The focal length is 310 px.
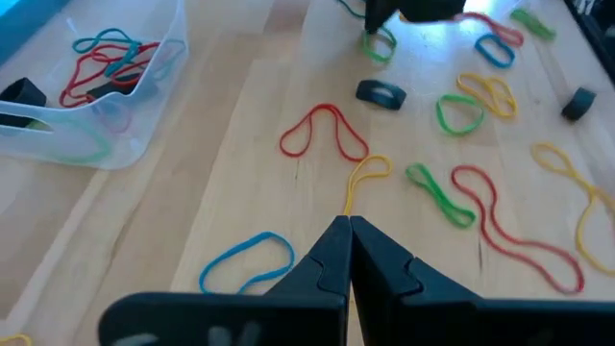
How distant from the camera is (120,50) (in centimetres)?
33.7

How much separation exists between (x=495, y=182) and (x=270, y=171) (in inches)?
8.60

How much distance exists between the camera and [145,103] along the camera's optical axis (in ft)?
0.886

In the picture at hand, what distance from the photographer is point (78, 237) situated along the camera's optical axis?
23.0 cm

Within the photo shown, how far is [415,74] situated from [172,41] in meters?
0.273

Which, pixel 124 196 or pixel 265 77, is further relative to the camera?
pixel 265 77

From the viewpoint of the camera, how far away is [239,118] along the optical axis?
0.309m

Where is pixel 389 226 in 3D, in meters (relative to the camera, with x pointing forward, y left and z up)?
(0.264, -0.067, -0.043)

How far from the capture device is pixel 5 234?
225mm

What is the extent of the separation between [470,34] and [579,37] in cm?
18.5

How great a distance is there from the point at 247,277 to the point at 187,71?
0.772 feet

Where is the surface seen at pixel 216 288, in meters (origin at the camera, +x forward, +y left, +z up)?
(0.222, 0.067, -0.080)

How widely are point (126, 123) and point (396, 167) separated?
23.6cm

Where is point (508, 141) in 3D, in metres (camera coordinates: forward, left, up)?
(0.335, -0.215, 0.037)

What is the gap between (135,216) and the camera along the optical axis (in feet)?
0.799

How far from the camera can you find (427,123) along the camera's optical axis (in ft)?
1.100

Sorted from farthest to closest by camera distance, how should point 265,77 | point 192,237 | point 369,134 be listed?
1. point 265,77
2. point 369,134
3. point 192,237

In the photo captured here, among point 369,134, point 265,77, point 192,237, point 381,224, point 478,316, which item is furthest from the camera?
point 265,77

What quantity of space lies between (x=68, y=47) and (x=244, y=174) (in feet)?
0.823

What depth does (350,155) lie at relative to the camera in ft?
0.984

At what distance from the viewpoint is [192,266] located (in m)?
0.228

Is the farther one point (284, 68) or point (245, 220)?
point (284, 68)

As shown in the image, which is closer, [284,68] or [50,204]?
[50,204]
